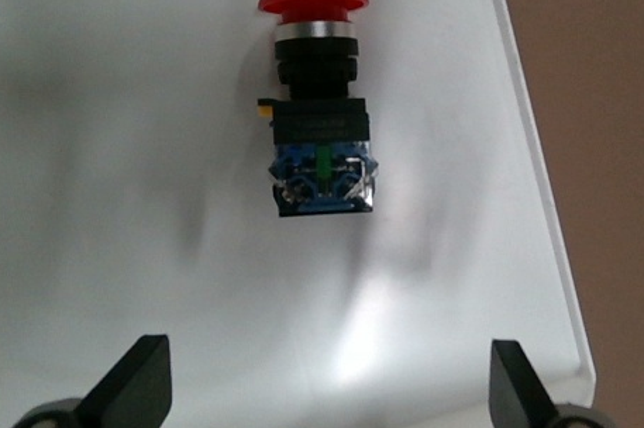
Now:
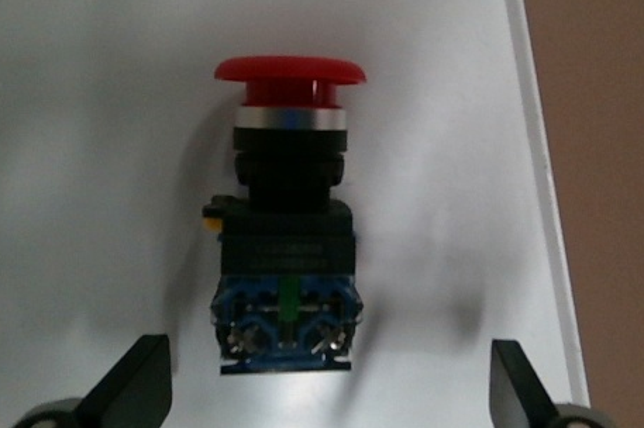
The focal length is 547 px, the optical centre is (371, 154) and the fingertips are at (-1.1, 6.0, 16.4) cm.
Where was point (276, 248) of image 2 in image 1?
[311, 123]
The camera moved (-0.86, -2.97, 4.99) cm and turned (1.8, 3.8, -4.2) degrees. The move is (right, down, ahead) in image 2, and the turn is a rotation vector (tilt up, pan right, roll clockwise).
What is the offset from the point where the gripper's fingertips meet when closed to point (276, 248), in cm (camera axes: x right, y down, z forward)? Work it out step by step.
Match in image 1: (311, 123)
Lens distortion: small
Corrected for the turn = (311, 123) rotated by (-1.8, -3.8, 4.2) degrees = (276, 134)
Shift in y = 134 - 248 = -114 px
Pixels from centre = 134 - 154 = -20 px
Depth = (focal length · move down - pixels from centre · move ahead) / shift = (547 · (-2.97) - (-20) · 4.99) / (-114) = (-1624.59 - (-99.8)) / (-114) = -1524.79 / (-114) = 13.4 cm
Right of the camera = (x - centre x) · depth / focal length = (276 - 371) · 13.4 / 547 = -2.3 cm
Down from the camera = (y - centre y) · depth / focal length = (248 - 154) · 13.4 / 547 = 2.3 cm
Offset = (right, down, depth) - fingertips = (-2.3, 2.3, 13.4) - (-1.1, 6.0, 16.4) = (-1.2, -3.7, -3.0) cm
Between the fingers? no
